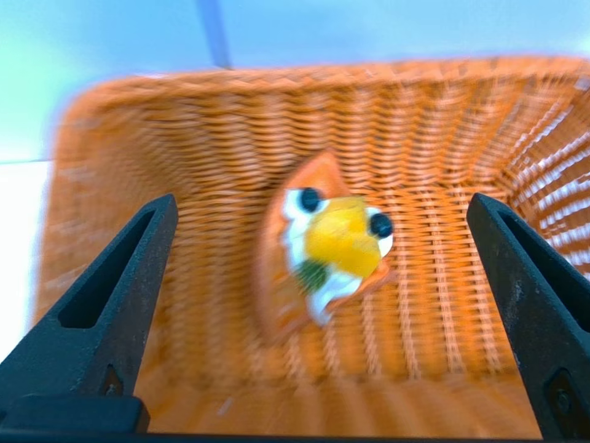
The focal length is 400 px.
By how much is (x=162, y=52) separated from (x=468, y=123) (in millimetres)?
172

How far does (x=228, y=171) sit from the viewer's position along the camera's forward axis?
25.6 cm

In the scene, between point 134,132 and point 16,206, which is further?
point 16,206

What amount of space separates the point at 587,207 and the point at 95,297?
244 mm

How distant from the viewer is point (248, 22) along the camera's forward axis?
17.9cm

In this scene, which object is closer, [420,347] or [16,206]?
[420,347]

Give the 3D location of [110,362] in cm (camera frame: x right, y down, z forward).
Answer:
(-3.5, 2.7, 7.4)

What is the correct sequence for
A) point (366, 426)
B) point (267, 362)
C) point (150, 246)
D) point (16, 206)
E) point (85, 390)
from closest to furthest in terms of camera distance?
point (85, 390), point (150, 246), point (366, 426), point (267, 362), point (16, 206)

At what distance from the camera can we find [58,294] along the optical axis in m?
0.175

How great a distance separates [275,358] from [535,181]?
19.3 centimetres

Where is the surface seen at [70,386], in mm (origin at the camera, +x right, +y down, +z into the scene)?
(-35, 26, 61)

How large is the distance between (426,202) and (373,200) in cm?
3.5

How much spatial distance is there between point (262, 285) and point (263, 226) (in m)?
0.031

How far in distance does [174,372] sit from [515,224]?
203mm

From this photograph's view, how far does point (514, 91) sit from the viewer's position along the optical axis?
217 mm

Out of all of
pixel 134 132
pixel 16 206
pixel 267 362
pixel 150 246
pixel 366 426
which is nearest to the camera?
pixel 150 246

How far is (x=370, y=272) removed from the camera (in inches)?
8.00

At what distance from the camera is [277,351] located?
23.9 centimetres

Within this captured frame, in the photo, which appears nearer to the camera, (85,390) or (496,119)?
(85,390)

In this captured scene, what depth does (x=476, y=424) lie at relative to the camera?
0.187 metres

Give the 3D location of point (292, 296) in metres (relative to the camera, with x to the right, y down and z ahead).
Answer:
(-0.002, 0.038, 0.204)

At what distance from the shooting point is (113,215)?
21.5 centimetres

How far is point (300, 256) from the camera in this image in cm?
19.9
